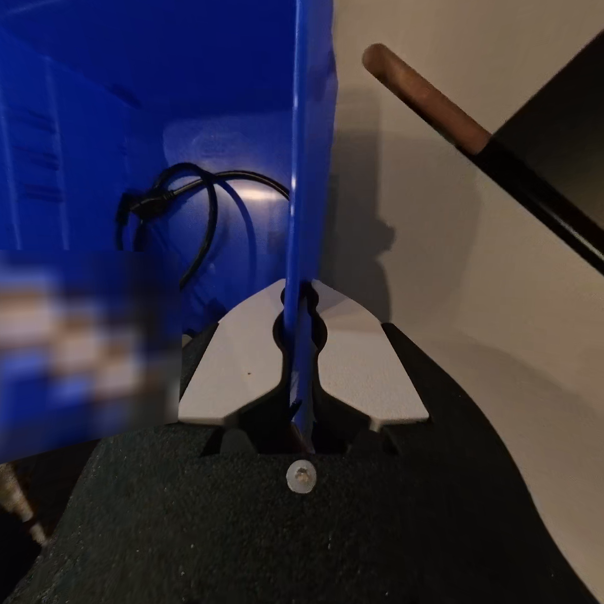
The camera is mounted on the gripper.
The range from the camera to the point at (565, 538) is 18.5 centimetres.
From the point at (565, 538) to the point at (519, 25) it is 36.8 centimetres.
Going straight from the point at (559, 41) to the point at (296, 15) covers 21.5 centimetres.
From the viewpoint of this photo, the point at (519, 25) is 17.6 centimetres away.
